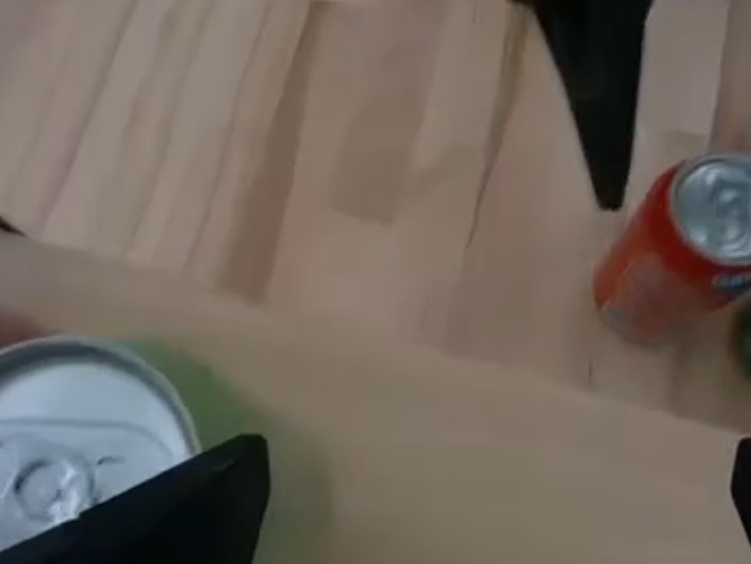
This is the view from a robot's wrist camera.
If the pale green can @ (28,465) and the orange-red can @ (702,235) were packed in a box in reverse order from how the photo shows them, which side would the pale green can @ (28,465) be on, right or left? Right
If the gripper is at the image centre, which way, left or right, must it move in the image to reach the pale green can @ (28,465)? Left
If the true camera distance of the orange-red can @ (702,235) were mistakenly recorded as the distance of the pale green can @ (28,465), would the recorded value for the pale green can @ (28,465) be too high or too low? Too high
